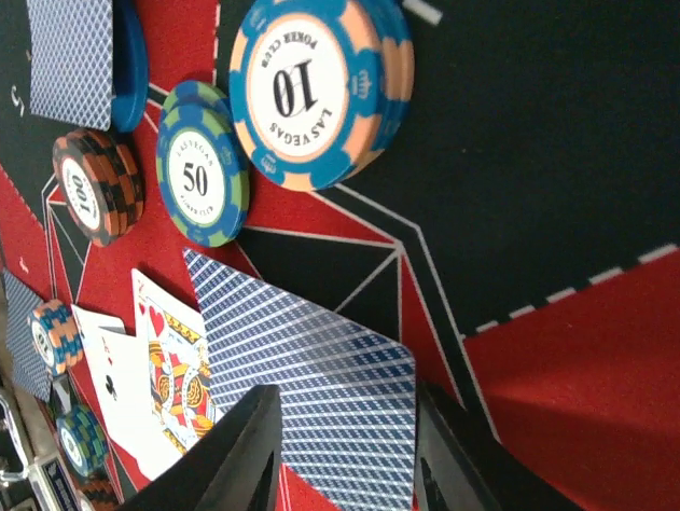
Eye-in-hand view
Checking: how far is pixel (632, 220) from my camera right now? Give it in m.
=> 0.063 metres
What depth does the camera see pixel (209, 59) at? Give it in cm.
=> 11.1 centimetres
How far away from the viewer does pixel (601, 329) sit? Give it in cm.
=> 6.9 centimetres
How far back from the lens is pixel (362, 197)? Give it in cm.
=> 9.2 centimetres
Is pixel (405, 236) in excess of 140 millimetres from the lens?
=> no
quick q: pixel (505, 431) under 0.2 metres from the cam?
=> yes
